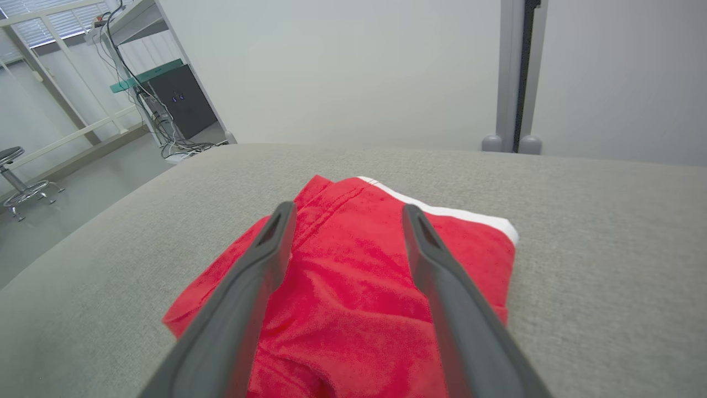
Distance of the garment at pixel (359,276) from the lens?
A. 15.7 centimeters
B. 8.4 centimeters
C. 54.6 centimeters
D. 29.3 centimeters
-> A.
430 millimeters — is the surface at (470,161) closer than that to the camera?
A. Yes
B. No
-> A.
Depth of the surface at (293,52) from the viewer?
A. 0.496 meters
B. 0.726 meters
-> B.
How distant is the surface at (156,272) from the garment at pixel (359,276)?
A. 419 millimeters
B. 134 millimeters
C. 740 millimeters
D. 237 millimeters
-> D.
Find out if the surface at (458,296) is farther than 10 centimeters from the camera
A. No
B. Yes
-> A.
